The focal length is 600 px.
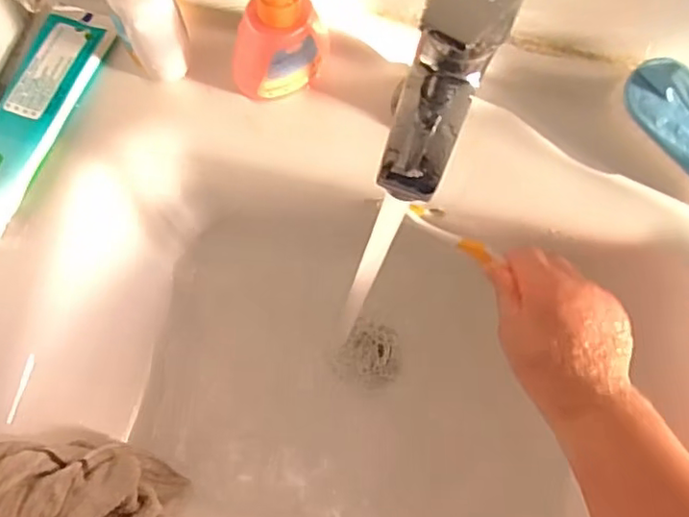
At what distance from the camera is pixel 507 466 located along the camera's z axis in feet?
1.596

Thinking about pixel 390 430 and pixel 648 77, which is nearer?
pixel 648 77

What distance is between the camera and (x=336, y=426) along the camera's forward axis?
1.616ft

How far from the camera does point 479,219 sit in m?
0.453

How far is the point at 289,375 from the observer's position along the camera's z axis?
1.652 feet

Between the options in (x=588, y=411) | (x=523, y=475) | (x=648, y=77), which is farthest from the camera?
(x=523, y=475)

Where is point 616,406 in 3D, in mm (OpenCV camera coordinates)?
(155, 85, 362)

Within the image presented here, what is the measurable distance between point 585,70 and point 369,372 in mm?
280

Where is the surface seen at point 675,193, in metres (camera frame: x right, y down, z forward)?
(0.233, -0.046, 0.440)

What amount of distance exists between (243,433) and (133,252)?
170mm

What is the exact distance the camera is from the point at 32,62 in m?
0.401

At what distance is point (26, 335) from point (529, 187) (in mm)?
362

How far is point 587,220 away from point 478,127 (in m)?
0.103

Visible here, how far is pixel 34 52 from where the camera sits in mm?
405

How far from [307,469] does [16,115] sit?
0.337 meters

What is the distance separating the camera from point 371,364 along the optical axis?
50.1 cm

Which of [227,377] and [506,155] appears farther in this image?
[227,377]

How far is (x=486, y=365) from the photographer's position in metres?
0.501

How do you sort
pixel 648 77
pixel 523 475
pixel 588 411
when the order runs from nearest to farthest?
1. pixel 588 411
2. pixel 648 77
3. pixel 523 475

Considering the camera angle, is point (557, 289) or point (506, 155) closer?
point (557, 289)

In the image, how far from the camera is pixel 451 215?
0.453 meters

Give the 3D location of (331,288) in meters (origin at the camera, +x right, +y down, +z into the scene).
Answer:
(-0.012, 0.025, 0.512)

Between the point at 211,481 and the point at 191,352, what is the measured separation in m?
0.102
